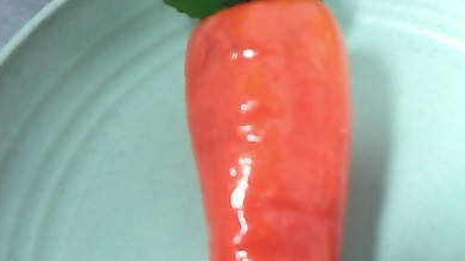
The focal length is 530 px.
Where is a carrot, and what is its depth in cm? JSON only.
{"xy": [265, 67], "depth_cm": 11.0}
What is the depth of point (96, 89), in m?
0.16
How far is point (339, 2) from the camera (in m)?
0.15
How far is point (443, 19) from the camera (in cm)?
15.1
